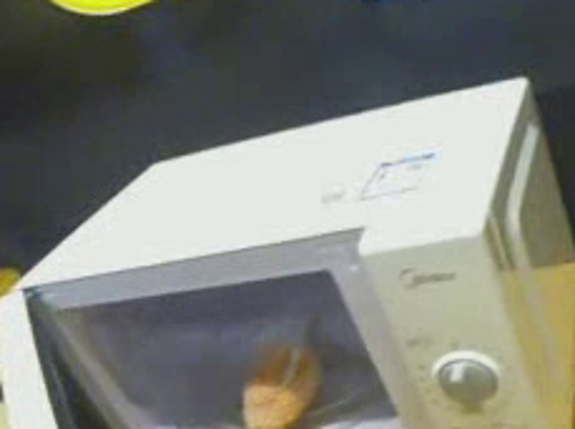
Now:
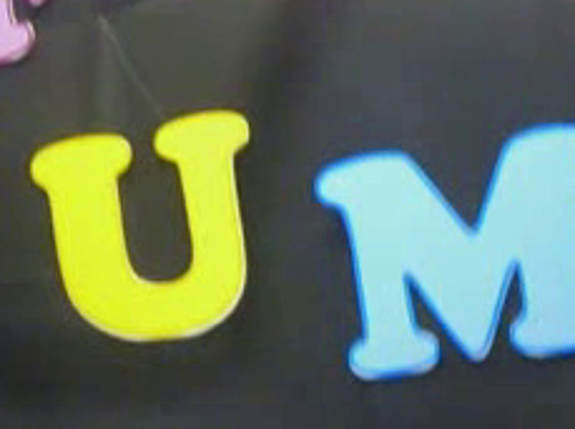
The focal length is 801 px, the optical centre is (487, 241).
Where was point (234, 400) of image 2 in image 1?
[229, 52]
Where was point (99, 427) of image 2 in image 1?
[88, 123]
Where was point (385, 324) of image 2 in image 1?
out of view
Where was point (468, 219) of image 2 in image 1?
out of view
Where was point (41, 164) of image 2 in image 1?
out of view
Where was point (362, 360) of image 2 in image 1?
out of view
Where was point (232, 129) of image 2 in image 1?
out of view
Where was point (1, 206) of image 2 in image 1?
out of view
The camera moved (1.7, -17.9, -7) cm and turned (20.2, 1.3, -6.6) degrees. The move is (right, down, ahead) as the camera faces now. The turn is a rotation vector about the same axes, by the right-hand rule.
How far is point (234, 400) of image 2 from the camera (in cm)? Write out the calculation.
Match in image 1: (229, 52)
Lens distortion: too large to triangulate
Estimated depth ≈ 93.6 cm
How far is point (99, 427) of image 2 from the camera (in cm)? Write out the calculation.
Match in image 1: (88, 123)
Lens distortion: too large to triangulate
Estimated depth ≈ 95.7 cm
